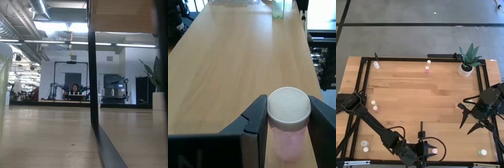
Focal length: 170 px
Could you estimate how far the small pink medicine bottle at column 286, row 120 is from the fingertips of the gripper?
Answer: 0.8 inches
